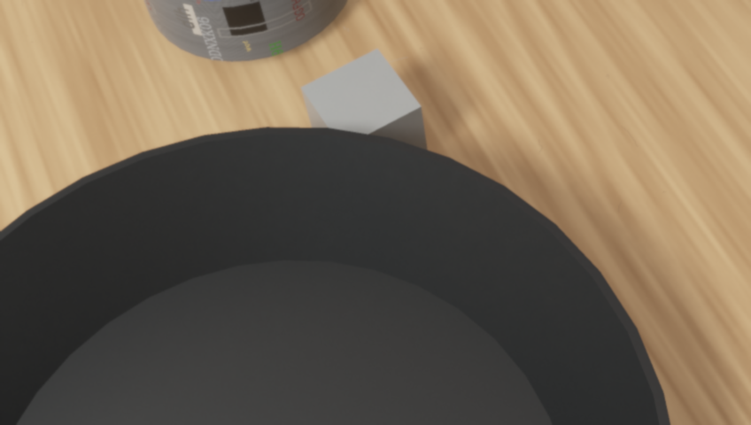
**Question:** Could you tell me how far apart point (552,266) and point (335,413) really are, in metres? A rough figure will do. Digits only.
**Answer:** 0.08

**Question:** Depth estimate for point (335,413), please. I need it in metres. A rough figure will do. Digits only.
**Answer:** 0.40

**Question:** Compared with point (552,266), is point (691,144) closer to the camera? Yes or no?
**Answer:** no

